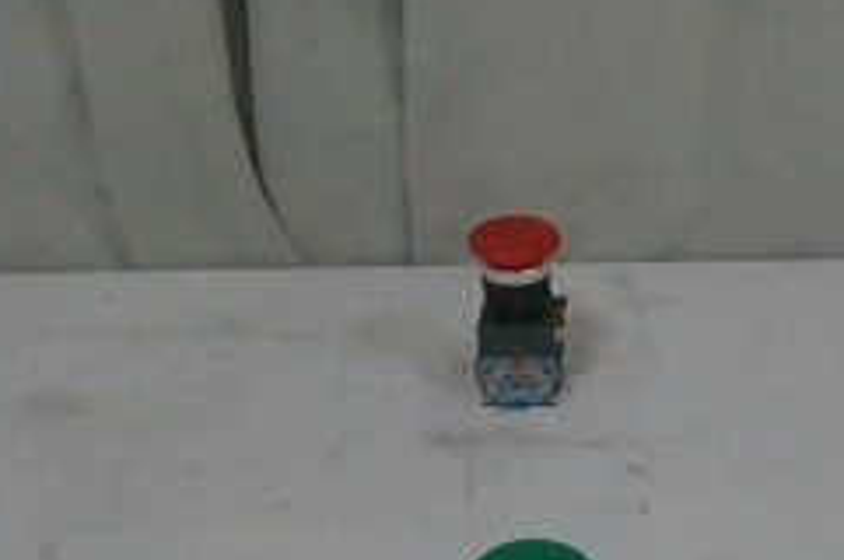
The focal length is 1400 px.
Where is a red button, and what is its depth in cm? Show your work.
Pixel: (513, 239)
Endpoints: (467, 243), (558, 243)
Size in pixels = 558 - 467 = 91 px
Real size ~ 3.7 cm
Depth = focal length * real size / size in pixels = 1400 * 3.7 / 91 = 56.9 cm
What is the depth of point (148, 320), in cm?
66.1
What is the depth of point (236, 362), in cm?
63.0
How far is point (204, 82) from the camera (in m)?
0.62
